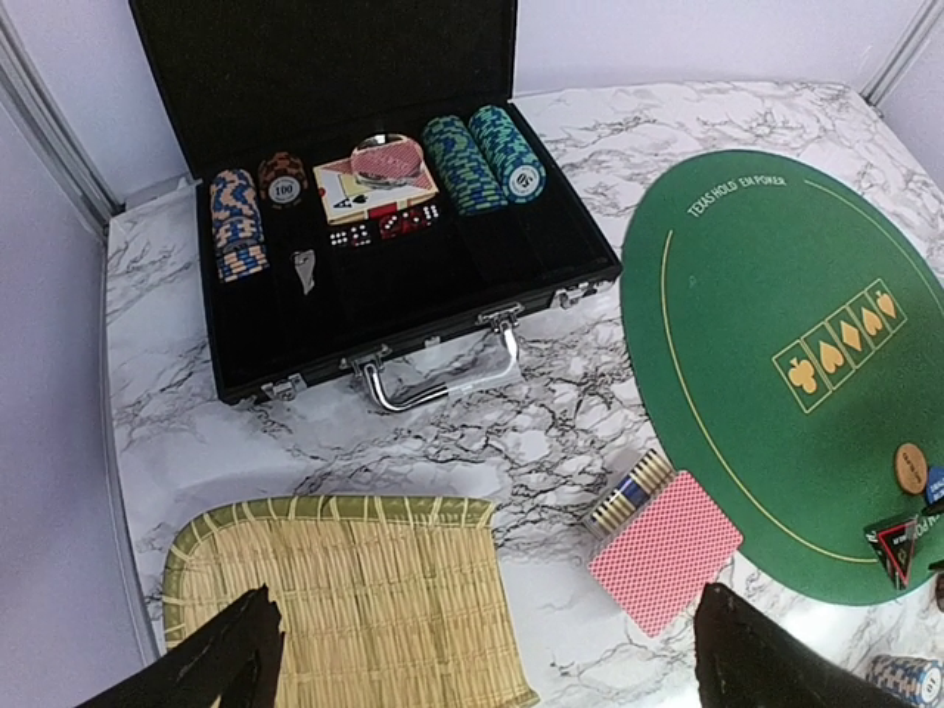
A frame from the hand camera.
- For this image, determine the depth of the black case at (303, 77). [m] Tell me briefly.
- Roughly 0.326 m.
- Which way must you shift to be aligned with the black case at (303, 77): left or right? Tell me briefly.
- Going by the photo, left.
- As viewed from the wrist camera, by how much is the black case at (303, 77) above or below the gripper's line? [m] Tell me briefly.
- I'd say 0.153 m up.
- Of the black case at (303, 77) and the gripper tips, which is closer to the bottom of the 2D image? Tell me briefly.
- The gripper tips are nearer the bottom of the 2D image than the black case at (303, 77).
